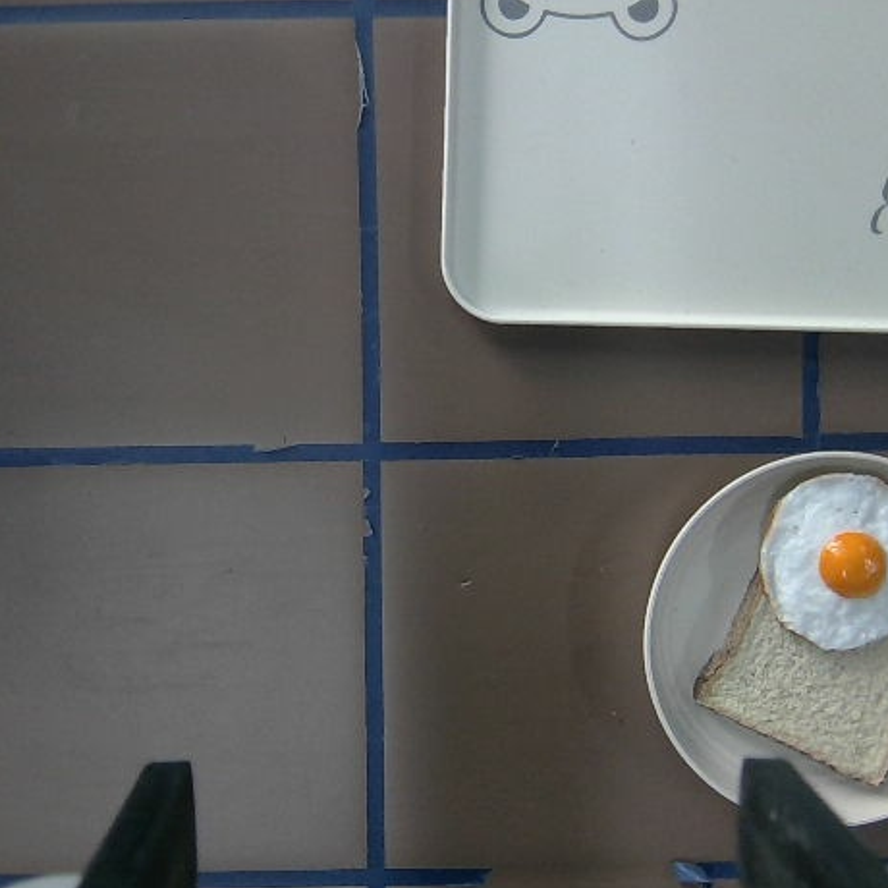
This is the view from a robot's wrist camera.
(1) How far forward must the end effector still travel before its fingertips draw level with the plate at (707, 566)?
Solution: 326 mm
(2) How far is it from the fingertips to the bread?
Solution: 395 mm
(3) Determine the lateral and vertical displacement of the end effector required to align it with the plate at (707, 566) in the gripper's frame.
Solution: Right: 161 mm / down: 34 mm
